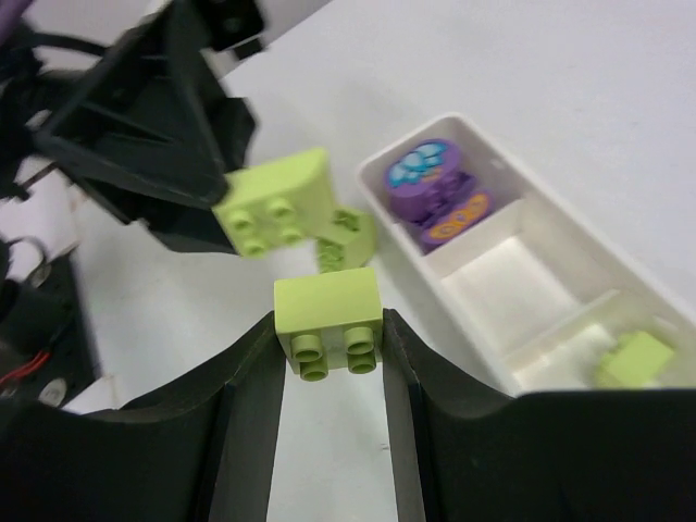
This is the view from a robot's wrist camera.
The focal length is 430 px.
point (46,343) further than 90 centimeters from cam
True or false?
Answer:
False.
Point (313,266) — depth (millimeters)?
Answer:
Around 378 millimeters.
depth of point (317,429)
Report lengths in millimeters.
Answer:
Around 303 millimeters.
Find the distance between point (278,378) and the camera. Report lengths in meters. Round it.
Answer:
Around 0.12 meters.
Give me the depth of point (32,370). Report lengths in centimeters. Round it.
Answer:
Around 41 centimeters.
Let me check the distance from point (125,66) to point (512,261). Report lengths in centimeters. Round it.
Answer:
Around 27 centimeters.
